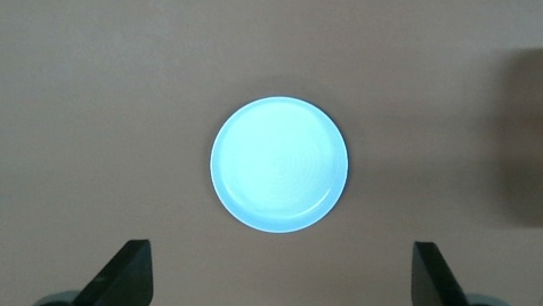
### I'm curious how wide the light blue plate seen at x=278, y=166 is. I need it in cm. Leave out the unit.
18.4

